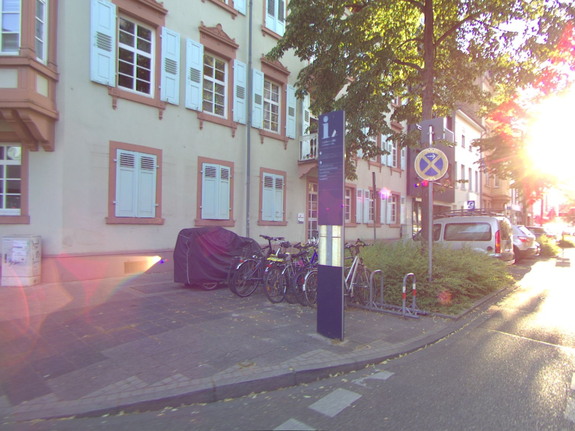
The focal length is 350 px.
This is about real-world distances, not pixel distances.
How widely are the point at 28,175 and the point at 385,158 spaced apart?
16.1 m

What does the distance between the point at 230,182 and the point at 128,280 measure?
458 cm

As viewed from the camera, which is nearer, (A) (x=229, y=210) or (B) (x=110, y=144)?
(B) (x=110, y=144)

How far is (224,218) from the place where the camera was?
11.2 m

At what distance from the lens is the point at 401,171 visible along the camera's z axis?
2099cm

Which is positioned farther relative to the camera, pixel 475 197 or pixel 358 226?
pixel 475 197

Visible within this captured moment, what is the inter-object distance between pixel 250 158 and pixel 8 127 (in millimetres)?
6420

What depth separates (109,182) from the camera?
858 cm

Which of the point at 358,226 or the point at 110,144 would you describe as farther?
the point at 358,226

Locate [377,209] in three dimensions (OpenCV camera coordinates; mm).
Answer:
(4755, -306, 18776)

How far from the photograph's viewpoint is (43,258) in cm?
777

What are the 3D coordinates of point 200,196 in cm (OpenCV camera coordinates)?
(-258, -55, 1050)

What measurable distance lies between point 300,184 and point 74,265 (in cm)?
831

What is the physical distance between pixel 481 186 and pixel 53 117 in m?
36.1

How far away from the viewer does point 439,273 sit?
22.2 ft

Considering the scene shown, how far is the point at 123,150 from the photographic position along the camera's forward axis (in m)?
8.81

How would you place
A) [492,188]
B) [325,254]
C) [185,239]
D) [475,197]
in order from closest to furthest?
[325,254] → [185,239] → [475,197] → [492,188]

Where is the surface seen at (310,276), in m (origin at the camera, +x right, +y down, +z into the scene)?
(0.42, 1.09, 6.56)

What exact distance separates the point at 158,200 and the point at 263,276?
14.7 ft

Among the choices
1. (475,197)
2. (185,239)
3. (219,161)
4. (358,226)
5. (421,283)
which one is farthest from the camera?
(475,197)

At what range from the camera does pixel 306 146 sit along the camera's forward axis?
1409cm

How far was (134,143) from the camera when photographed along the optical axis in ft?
29.7

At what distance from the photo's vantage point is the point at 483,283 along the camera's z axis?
305 inches
